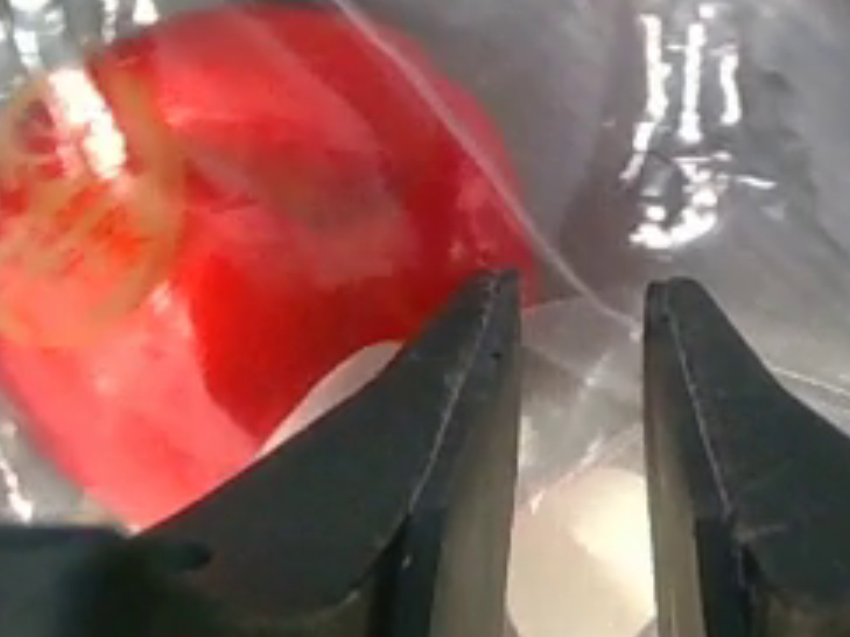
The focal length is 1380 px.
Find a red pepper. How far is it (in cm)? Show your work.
Pixel: (239, 201)
Endpoints: (96, 58), (317, 377)
Apparent span = sqrt((317 - 96)^2 + (377 - 58)^2) = 388 px
Real span: about 4.4 cm
Distance = focal length * real span / apparent span = 1380 * 4.4 / 388 = 15.6 cm
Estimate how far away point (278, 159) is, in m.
0.15
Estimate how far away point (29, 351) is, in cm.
14.9
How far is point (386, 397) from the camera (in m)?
0.11
